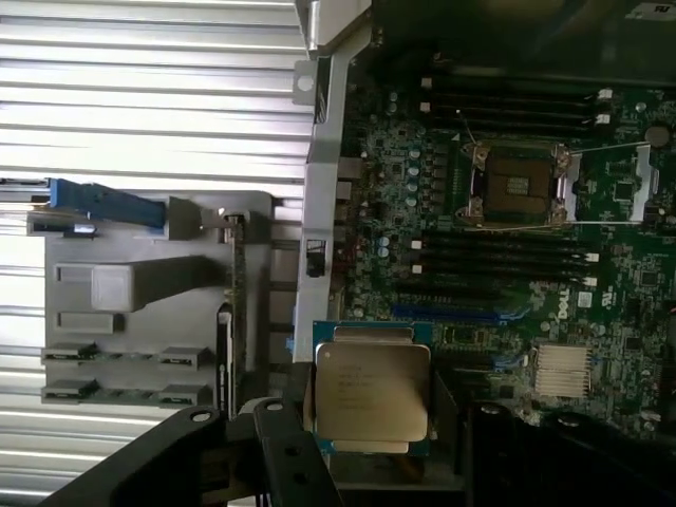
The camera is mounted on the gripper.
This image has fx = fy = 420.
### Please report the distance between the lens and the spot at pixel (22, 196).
241 millimetres

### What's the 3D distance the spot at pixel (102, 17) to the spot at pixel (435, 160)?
342 millimetres

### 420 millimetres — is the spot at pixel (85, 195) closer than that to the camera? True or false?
True

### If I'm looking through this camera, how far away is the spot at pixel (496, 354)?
368 millimetres

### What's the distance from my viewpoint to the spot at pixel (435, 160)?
358 millimetres

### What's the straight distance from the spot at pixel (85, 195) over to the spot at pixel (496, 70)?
329 millimetres

